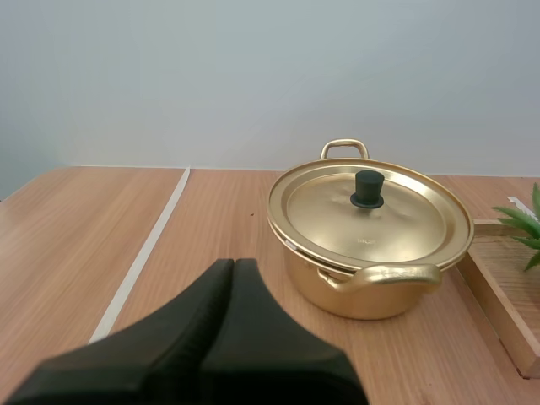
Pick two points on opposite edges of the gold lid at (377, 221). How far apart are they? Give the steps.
Physical size ≈ 16.9 cm
Edge pixels: (284, 173), (454, 262)
Apparent size = sqrt((454 - 284)^2 + (262 - 173)^2) = 192 px
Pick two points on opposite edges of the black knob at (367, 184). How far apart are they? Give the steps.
Physical size ≈ 3.1 cm
Edge pixels: (366, 208), (368, 170)
Apparent size = sqrt((368 - 366)^2 + (208 - 170)^2) = 38 px
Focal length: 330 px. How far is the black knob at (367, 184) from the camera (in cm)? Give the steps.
Depth = focal length * physical size / apparent size = 330 * 3.1 / 38 = 26.9 cm
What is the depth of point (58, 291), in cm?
29.1
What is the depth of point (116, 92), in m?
0.436
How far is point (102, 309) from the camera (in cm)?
27.6
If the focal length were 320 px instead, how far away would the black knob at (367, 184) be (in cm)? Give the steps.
Depth = focal length * physical size / apparent size = 320 * 3.1 / 38 = 26.1 cm
